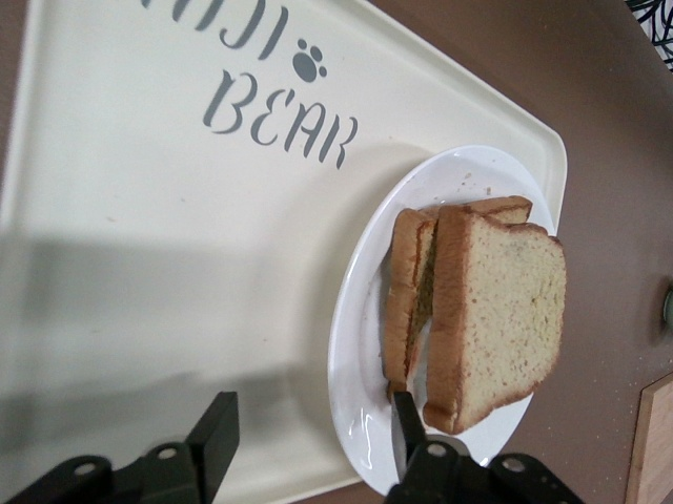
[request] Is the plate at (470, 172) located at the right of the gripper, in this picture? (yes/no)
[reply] Yes
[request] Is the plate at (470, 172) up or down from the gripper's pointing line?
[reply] Up
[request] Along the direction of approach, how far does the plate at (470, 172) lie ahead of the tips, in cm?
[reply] ~9 centimeters
